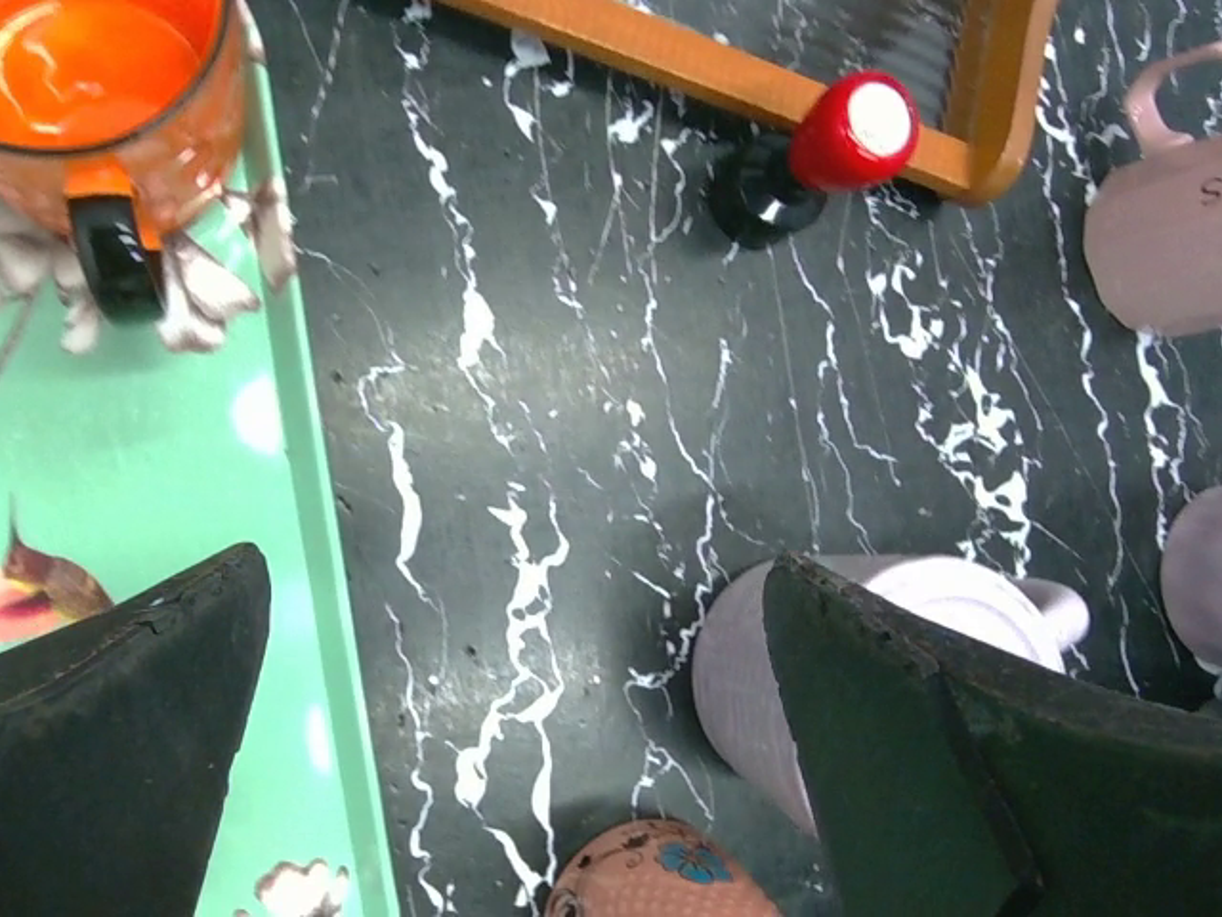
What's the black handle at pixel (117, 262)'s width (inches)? 0.6
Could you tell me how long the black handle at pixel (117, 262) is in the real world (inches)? 1.2
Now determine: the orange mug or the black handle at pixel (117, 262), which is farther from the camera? orange mug
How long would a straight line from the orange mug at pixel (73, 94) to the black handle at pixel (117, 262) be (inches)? 3.5
